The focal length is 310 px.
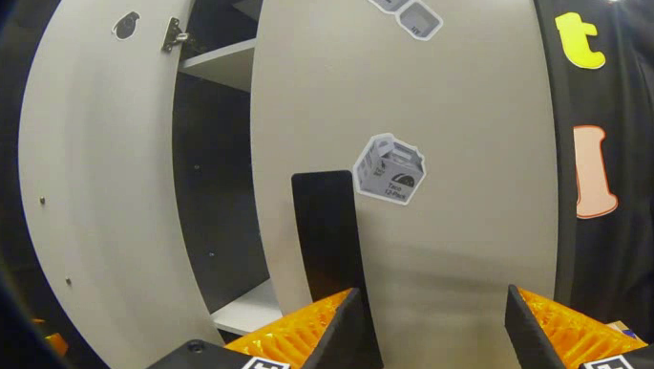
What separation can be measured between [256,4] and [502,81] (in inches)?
20.54

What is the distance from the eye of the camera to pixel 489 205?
0.774 feet

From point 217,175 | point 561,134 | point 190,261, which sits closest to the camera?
point 561,134

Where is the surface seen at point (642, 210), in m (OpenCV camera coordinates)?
(0.977, 0.127, 0.583)

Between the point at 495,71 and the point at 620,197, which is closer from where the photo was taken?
the point at 495,71

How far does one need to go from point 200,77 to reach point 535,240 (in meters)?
0.56

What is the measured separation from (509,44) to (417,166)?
0.16m

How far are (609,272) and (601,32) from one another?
3.314ft

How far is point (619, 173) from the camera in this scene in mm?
626

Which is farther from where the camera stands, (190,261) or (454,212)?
(190,261)

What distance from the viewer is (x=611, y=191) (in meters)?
0.63

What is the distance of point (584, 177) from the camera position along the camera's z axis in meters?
0.65

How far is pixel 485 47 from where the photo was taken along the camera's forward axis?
0.737 ft

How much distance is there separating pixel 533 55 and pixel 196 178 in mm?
547

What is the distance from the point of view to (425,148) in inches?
9.64

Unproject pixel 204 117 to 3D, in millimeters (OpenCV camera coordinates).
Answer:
(-235, -129, 523)

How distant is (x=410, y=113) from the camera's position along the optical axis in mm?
245

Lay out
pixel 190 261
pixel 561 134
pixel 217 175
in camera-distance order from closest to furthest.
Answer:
pixel 561 134, pixel 190 261, pixel 217 175

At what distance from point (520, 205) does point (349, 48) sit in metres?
0.22

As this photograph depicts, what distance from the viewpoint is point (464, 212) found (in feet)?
0.79

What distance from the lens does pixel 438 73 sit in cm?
23.7

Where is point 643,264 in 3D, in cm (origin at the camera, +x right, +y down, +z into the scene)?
(97.8, 34.4, 56.1)
